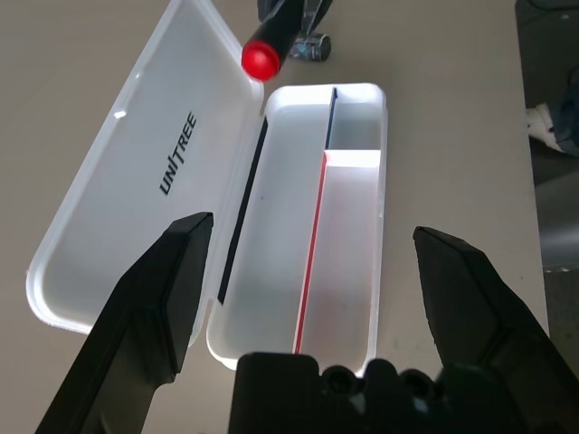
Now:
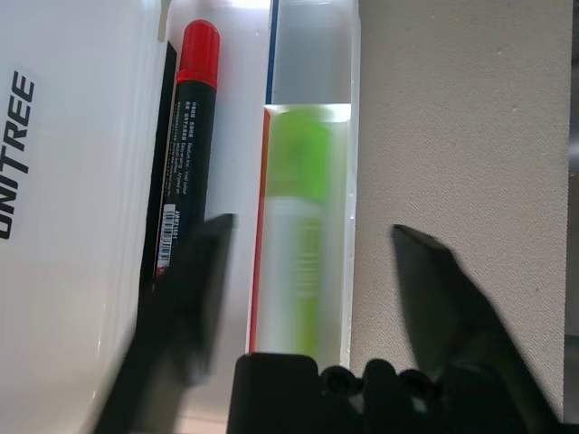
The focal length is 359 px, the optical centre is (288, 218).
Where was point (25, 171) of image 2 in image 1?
[182, 162]
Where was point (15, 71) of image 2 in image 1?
[190, 111]
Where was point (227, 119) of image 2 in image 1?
[297, 163]
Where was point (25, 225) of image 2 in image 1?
[177, 190]
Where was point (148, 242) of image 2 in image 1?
[237, 229]
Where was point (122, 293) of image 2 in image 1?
[215, 258]
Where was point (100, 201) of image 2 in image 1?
[213, 195]
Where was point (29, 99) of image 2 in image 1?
[192, 127]
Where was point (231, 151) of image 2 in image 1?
[298, 181]
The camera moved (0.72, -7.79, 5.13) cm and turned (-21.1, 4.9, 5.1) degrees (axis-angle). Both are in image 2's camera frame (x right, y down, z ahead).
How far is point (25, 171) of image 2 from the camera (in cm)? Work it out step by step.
Match in image 1: (182, 162)
Lens distortion: small
Without the rotation = (182, 162) rotated by (21.1, -4.9, -5.1) degrees = (118, 20)
Disparity in y = 20 - 171 = -151 px
Pixels from centre = 20 - 218 = -198 px
Depth = (focal length * move down - pixels from centre * move ahead) / disparity = (359 * (-7.79) - (-198) * 5.13) / (-151) = (-2796.61 - (-1015.74)) / (-151) = -1780.87 / (-151) = 11.8 cm
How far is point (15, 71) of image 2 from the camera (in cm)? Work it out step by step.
Match in image 1: (190, 111)
Lens distortion: small
Without the rotation = (190, 111) rotated by (21.1, -4.9, -5.1) degrees = (113, -52)
Disparity in y = -52 - 71 = -123 px
Pixels from centre = -52 - 218 = -270 px
Depth = (focal length * move down - pixels from centre * move ahead) / disparity = (359 * (-7.79) - (-270) * 5.13) / (-123) = (-2796.61 - (-1385.1)) / (-123) = -1411.51 / (-123) = 11.5 cm
